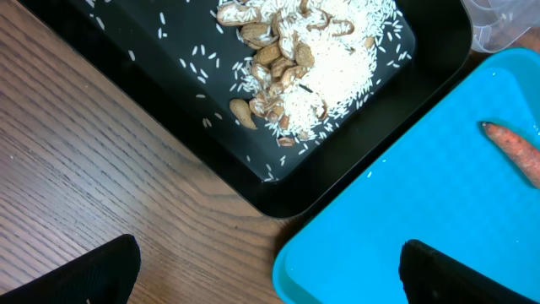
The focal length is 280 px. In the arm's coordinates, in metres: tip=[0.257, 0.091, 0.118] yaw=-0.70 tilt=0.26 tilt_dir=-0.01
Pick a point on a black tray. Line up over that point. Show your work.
Black tray: at (162, 87)
Where the gripper would land: (236, 151)
Offset right in the image: about -0.050 m
Offset up in the image: about 0.048 m
Image right, in the arm's axes = (cos(yaw), sin(yaw)) = (cos(-0.70), sin(-0.70)) = (0.765, -0.644)
Image up, in the arm's axes = (-sin(yaw), cos(yaw)) = (0.644, 0.765)
Move = offset right * image right + offset up * image up = -0.050 * (0.765, -0.644) + 0.048 * (0.644, 0.765) = (-0.007, 0.069) m
New position = tip + move = (0.257, 0.091) + (-0.007, 0.069) = (0.250, 0.160) m
Length of the move = sqrt((-0.007)^2 + 0.069^2) = 0.069 m
Lined up already (within 0.02 m)? 0.069 >= 0.02, so no
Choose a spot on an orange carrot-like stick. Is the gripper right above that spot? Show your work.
Orange carrot-like stick: at (521, 152)
Where the gripper would land: (236, 151)
Offset right in the image: about 0.254 m
Offset up in the image: about -0.006 m
Image right, in the arm's axes = (cos(yaw), sin(yaw)) = (cos(-0.70), sin(-0.70)) = (0.765, -0.644)
Image up, in the arm's axes = (-sin(yaw), cos(yaw)) = (0.644, 0.765)
Move = offset right * image right + offset up * image up = 0.254 * (0.765, -0.644) + (-0.006) * (0.644, 0.765) = (0.190, -0.168) m
New position = tip + move = (0.257, 0.091) + (0.190, -0.168) = (0.447, -0.077) m
Length of the move = sqrt(0.190^2 + (-0.168)^2) = 0.254 m
Lined up (within 0.02 m)? 0.254 >= 0.02, so no
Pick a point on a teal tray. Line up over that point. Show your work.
Teal tray: at (443, 193)
Where the gripper would land: (236, 151)
Offset right in the image: about 0.199 m
Offset up in the image: about -0.052 m
Image right, in the arm's axes = (cos(yaw), sin(yaw)) = (cos(-0.70), sin(-0.70)) = (0.765, -0.644)
Image up, in the arm's axes = (-sin(yaw), cos(yaw)) = (0.644, 0.765)
Move = offset right * image right + offset up * image up = 0.199 * (0.765, -0.644) + (-0.052) * (0.644, 0.765) = (0.119, -0.168) m
New position = tip + move = (0.257, 0.091) + (0.119, -0.168) = (0.376, -0.077) m
Length of the move = sqrt(0.119^2 + (-0.168)^2) = 0.206 m
Lined up already (within 0.02 m)? 0.206 >= 0.02, so no
